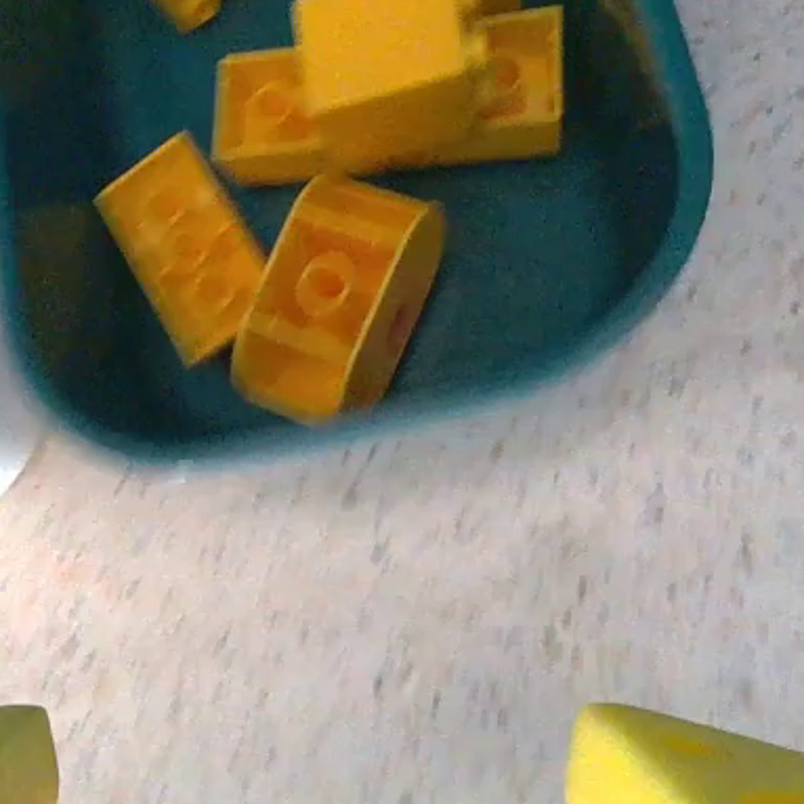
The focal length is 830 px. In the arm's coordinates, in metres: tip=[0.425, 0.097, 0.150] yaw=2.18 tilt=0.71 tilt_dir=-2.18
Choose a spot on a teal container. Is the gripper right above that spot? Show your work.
Teal container: at (525, 381)
Where the gripper would land: (453, 663)
Error right in the image: about 0.025 m
Error up in the image: about 0.059 m
Image right, in the arm's axes = (cos(yaw), sin(yaw)) = (cos(2.18), sin(2.18)) = (-0.572, 0.820)
Image up, in the arm's axes = (-sin(yaw), cos(yaw)) = (-0.820, -0.572)
Move = error right * image right + error up * image up = 0.025 * (-0.572, 0.820) + 0.059 * (-0.820, -0.572) = (-0.063, -0.013) m
Target = tip + move = (0.425, 0.097) + (-0.063, -0.013) = (0.362, 0.084) m
Length of the move = sqrt((-0.063)^2 + (-0.013)^2) = 0.064 m
Lined up (within 0.02 m)? 0.064 >= 0.02, so no
